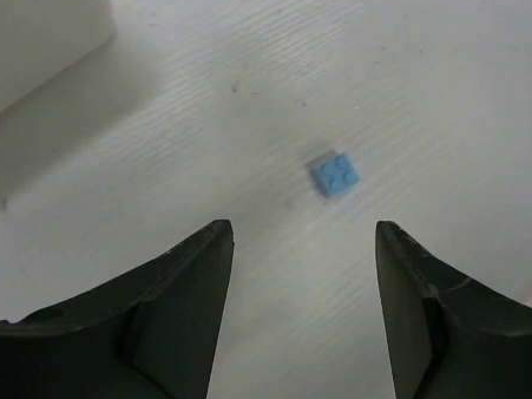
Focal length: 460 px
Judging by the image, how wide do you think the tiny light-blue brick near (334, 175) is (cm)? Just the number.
1.8
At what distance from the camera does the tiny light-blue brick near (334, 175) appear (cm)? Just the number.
21.5
